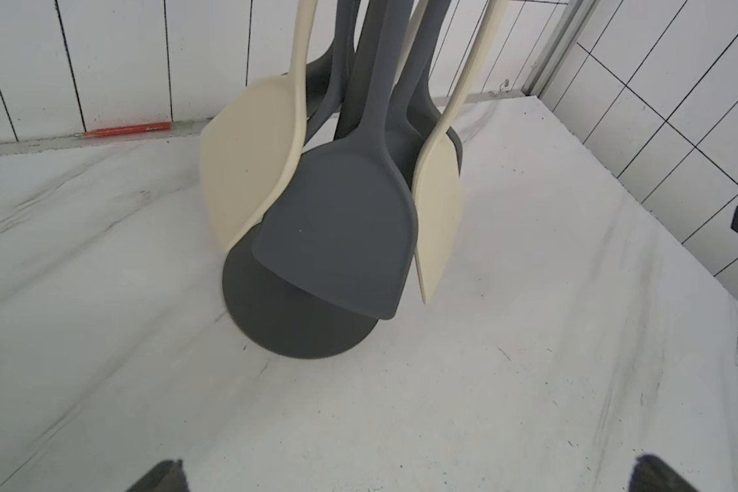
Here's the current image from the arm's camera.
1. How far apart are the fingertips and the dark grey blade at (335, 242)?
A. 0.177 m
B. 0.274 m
A. 0.177 m
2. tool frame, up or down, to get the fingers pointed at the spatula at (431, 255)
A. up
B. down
B. down
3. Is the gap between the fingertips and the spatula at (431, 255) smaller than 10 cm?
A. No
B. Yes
A. No
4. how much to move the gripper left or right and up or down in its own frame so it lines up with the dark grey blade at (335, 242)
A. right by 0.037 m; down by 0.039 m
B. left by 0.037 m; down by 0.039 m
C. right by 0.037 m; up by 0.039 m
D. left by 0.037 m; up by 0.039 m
B. left by 0.037 m; down by 0.039 m
